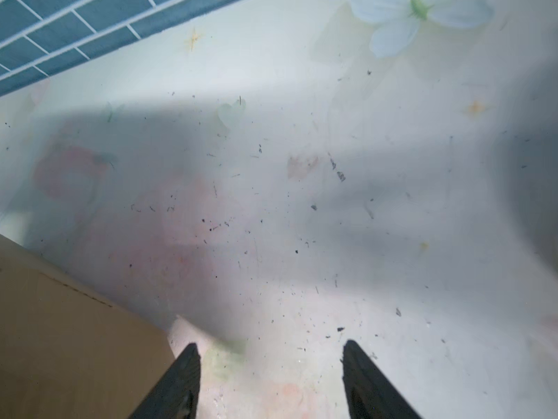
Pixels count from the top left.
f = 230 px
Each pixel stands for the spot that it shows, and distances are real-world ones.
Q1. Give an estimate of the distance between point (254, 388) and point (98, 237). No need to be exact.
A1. 237mm

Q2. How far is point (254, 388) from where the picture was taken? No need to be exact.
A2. 173mm

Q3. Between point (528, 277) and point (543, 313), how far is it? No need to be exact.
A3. 19mm

